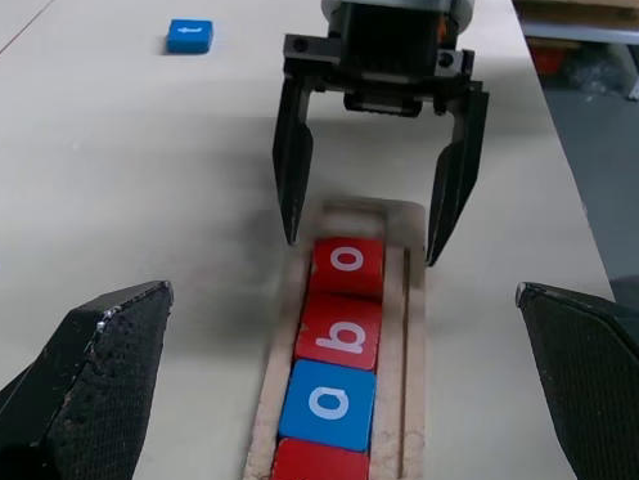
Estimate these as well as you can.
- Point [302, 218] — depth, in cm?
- 25.6 cm
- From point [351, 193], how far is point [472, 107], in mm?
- 85 mm
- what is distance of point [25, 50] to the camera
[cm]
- 37.1 cm
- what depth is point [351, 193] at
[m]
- 0.271 m
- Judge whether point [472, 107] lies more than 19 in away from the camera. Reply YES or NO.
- NO
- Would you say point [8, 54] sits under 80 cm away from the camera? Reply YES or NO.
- YES
